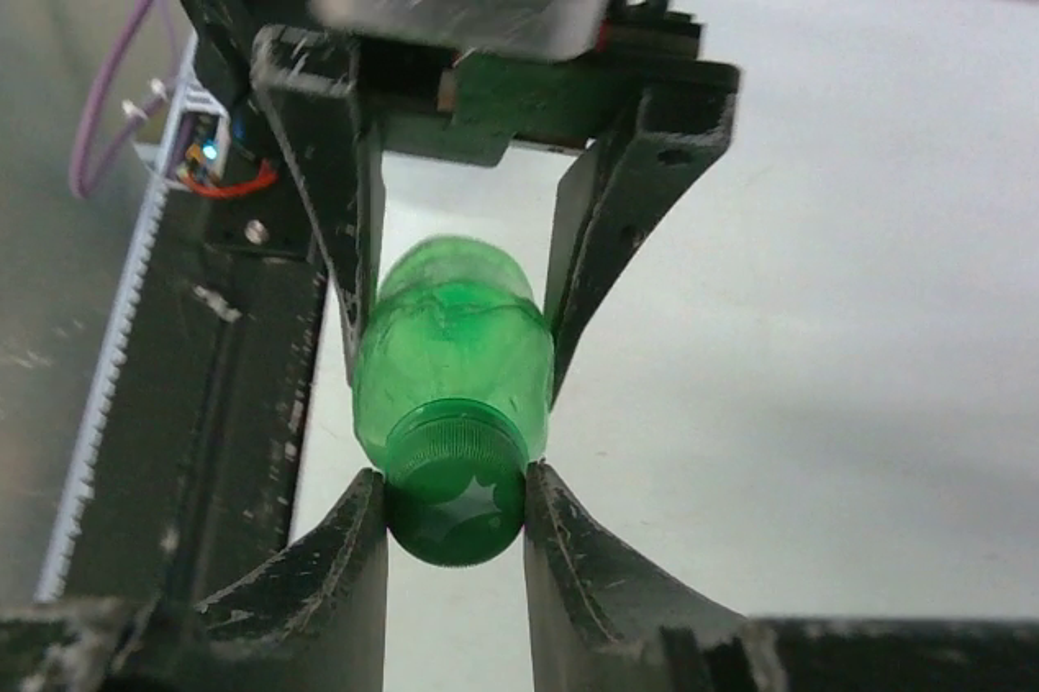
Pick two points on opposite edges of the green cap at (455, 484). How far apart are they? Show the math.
Physical size ≈ 3.4 cm
Edges: (455, 400), (455, 564)
Apparent size = 564 - 400 = 164 px
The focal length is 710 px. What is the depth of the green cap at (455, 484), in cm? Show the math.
Depth = focal length · physical size / apparent size = 710 · 3.4 / 164 = 14.7 cm
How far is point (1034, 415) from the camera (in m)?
0.490
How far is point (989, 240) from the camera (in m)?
0.538
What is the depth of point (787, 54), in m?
0.587
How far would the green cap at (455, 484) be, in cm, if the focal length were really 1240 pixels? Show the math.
Depth = focal length · physical size / apparent size = 1240 · 3.4 / 164 = 25.7 cm
